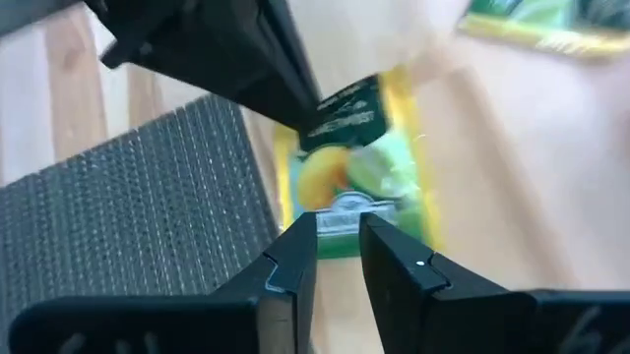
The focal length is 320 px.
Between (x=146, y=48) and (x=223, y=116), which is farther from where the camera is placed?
(x=223, y=116)

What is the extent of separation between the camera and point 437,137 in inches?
6.64

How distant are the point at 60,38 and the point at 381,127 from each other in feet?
0.863

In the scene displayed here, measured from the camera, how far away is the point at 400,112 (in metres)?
0.135

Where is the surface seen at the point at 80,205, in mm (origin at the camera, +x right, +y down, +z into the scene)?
(-152, 19, 207)

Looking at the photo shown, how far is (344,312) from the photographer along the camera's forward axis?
0.160 meters

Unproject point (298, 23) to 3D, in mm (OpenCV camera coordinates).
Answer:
(-9, -97, 202)

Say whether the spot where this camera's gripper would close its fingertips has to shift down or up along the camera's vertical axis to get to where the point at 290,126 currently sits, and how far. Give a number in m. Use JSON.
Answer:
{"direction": "up", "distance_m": 0.041}

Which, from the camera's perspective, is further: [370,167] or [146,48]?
[370,167]

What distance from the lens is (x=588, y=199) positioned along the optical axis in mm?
148

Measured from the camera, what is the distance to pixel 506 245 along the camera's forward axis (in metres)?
0.151

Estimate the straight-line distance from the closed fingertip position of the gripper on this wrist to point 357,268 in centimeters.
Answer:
6.2

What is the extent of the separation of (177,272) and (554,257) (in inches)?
7.60

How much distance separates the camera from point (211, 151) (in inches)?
7.67

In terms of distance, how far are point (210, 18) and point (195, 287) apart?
14.0 centimetres

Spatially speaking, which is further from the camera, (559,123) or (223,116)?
(223,116)

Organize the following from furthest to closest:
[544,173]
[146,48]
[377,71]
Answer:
[377,71], [544,173], [146,48]

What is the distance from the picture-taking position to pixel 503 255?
151 millimetres

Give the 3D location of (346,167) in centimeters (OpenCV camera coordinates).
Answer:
(1.4, -0.4, 13.5)

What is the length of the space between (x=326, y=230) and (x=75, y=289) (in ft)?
0.556

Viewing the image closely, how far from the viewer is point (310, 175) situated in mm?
140

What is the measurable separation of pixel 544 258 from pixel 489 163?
0.050 m

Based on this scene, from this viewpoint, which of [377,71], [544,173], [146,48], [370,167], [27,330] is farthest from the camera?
[377,71]

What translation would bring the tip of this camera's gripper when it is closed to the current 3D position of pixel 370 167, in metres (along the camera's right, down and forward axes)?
(0.013, -0.022, 0.023)

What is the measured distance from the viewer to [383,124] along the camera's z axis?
13.4cm

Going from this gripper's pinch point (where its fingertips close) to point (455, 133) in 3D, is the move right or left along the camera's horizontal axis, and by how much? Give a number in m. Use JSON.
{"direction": "right", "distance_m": 0.064}

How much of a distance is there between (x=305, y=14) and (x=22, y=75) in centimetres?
22.5
